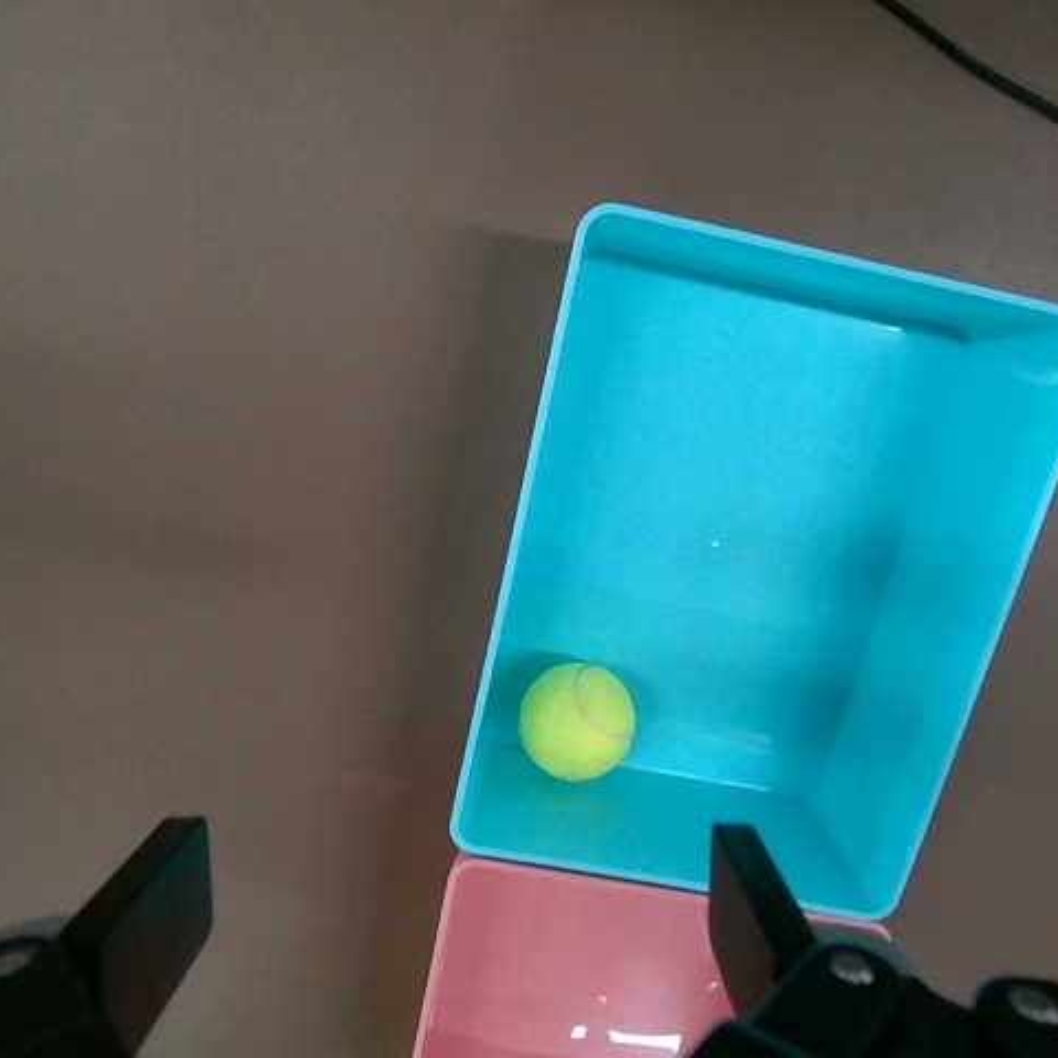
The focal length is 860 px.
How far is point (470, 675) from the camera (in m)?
0.519
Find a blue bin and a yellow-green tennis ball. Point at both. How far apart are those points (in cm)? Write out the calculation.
Blue bin: pixel (799, 452), depth: about 48.7 cm
Yellow-green tennis ball: pixel (574, 715), depth: about 46.5 cm
Offset in the image plane: about 19.5 cm
Depth offset = 48.7 - 46.5 = 2.2 cm
Distance = sqrt(offset in the image plane^2 + depth offset^2) = sqrt(19.5^2 + 2.2^2) = 19.6 cm
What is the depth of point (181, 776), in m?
0.534
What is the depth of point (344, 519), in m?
0.493
